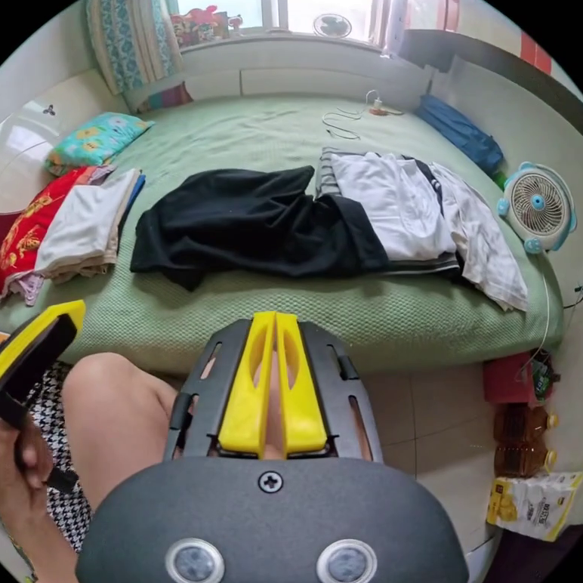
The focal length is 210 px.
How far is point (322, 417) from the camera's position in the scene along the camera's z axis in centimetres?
6.3

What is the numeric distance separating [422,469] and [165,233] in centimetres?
108.8

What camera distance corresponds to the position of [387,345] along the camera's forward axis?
12.46 inches

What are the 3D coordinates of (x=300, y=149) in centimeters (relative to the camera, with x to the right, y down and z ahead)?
(3.0, -41.6, 55.3)

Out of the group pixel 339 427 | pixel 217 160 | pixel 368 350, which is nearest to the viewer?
pixel 339 427

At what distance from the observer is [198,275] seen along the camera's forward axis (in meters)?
0.33

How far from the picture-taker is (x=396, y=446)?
0.58 m

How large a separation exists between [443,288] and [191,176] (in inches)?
22.73

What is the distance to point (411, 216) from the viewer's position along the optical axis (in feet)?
1.15

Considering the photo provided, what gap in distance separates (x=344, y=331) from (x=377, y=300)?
0.07m

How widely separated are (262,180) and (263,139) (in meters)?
0.32

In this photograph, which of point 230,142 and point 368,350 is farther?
point 230,142

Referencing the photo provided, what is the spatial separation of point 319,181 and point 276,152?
0.682ft

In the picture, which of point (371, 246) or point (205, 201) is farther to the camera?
point (205, 201)

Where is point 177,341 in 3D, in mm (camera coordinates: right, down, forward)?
(-187, 78, 307)

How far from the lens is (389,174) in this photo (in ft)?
1.29

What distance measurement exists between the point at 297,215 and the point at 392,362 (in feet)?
1.00

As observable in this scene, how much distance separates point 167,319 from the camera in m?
0.32

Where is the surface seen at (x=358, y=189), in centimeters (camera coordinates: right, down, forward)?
(13.1, -20.1, 38.5)

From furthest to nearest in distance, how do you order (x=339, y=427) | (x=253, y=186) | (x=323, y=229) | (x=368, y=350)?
(x=253, y=186) → (x=323, y=229) → (x=368, y=350) → (x=339, y=427)

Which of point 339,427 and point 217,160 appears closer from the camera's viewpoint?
point 339,427

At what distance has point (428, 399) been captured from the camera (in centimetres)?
66.3

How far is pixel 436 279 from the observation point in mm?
338
